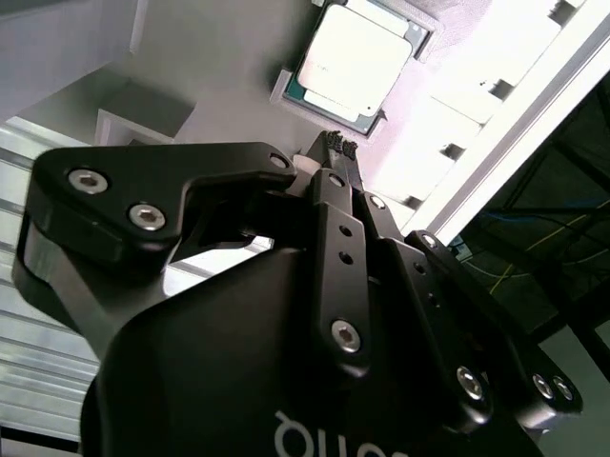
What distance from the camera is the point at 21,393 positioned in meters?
0.383

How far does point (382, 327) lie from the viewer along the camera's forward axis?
89 millimetres

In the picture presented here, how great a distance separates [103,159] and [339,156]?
0.321 feet

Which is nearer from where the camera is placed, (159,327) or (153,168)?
(159,327)

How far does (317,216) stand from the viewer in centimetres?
10.3

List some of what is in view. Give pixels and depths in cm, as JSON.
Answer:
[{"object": "chip", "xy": [355, 59], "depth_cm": 17.0}]

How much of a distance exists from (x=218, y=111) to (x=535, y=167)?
3.789 feet

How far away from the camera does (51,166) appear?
2.84 inches

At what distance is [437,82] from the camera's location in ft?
0.641

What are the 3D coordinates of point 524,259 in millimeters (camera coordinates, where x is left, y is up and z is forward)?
(-771, -112, 1303)

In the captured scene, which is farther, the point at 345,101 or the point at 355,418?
the point at 345,101

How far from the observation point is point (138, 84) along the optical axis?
0.192 meters

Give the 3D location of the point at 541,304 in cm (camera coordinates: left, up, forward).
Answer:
(-94.0, -30.3, 147.2)

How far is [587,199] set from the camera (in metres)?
1.162

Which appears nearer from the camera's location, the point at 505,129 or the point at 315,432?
the point at 315,432

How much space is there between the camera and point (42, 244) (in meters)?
0.076

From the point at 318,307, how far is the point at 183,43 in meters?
0.161

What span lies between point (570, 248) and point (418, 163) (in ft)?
4.549
